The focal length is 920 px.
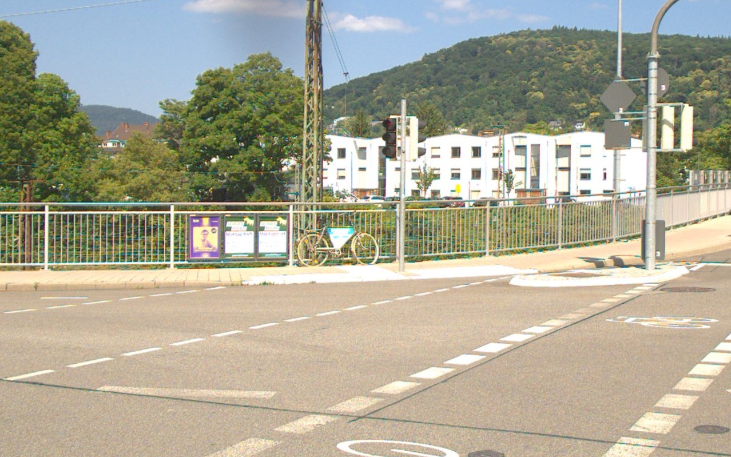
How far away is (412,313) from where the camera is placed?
12.2 metres

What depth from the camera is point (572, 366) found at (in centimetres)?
823

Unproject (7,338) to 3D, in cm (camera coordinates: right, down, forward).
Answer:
(-386, 113, 1037)

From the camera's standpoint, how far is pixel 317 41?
28.9 metres

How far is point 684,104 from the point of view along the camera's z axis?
17.5 m

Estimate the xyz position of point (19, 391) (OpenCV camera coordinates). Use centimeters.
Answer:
(-274, 123, 762)

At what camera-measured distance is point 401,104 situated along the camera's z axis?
18904mm

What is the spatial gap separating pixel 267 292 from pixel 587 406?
9.47 meters

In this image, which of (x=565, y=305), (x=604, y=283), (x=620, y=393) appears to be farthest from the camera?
(x=604, y=283)

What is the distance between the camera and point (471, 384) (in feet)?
24.6

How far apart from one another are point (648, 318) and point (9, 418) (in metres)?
7.56

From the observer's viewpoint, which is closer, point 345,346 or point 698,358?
point 698,358

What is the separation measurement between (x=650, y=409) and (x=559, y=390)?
0.86m

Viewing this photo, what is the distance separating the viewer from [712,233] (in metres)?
27.0

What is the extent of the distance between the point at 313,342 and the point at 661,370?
3656 mm

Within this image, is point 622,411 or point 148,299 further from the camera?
point 148,299

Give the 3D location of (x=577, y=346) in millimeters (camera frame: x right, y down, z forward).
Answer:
(2151, 1141, 9254)

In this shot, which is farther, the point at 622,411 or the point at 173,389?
the point at 173,389

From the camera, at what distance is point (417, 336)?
1006 cm

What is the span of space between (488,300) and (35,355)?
6585mm

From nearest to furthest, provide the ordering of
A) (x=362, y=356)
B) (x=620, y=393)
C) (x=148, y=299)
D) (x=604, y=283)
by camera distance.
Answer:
1. (x=620, y=393)
2. (x=362, y=356)
3. (x=148, y=299)
4. (x=604, y=283)

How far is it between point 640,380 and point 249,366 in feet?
11.2

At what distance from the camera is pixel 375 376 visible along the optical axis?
7.86m
